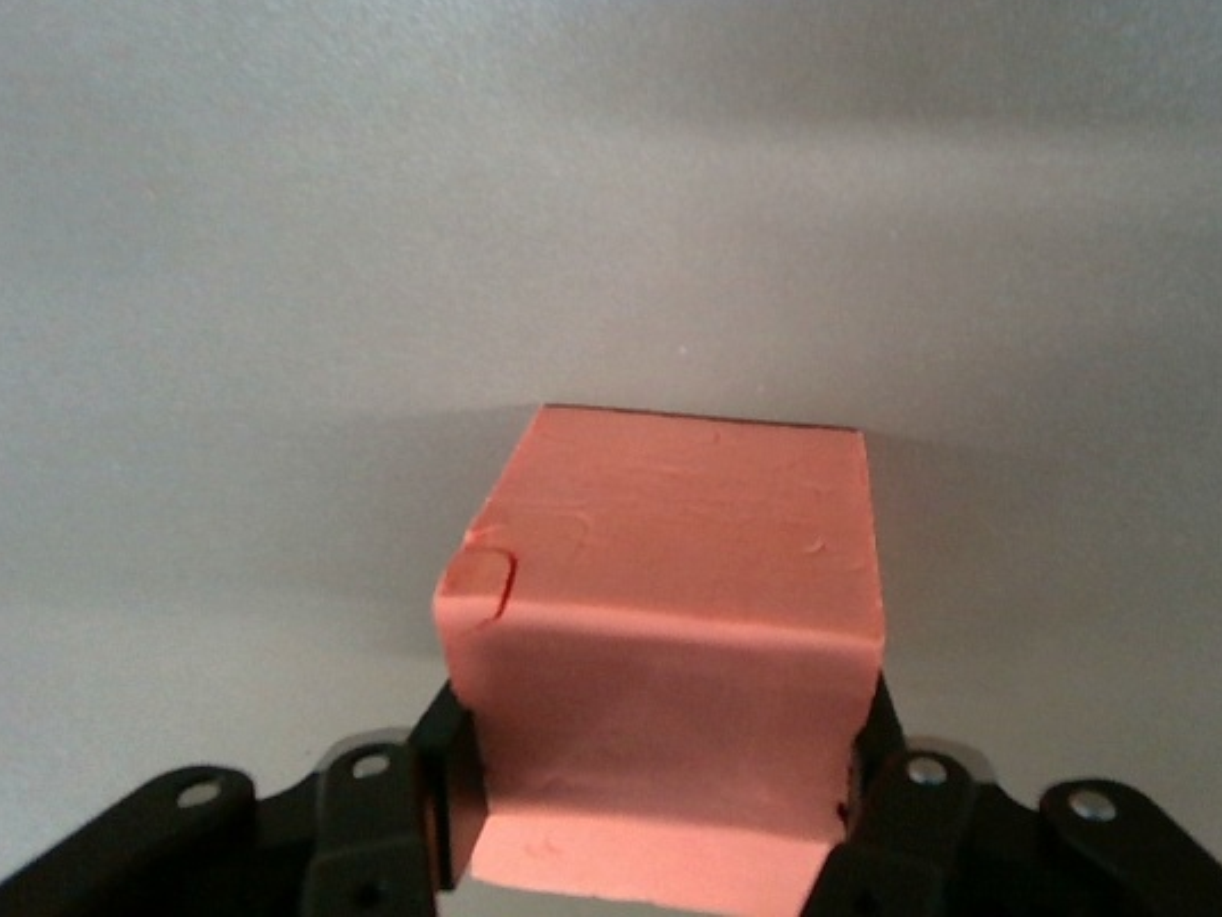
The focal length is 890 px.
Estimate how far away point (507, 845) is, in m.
0.144
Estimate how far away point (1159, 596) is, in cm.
18.0
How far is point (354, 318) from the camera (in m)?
0.168
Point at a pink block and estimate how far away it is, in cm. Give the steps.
Location: (657, 603)
Opposite edges: (444, 643), (876, 679)
Size in the image = √((876 - 444)² + (679 - 643)²) = 433 px
Physical size ≈ 6.1 cm
Distance = focal length · physical size / size in the image = 890 · 6.1 / 433 = 12.5 cm
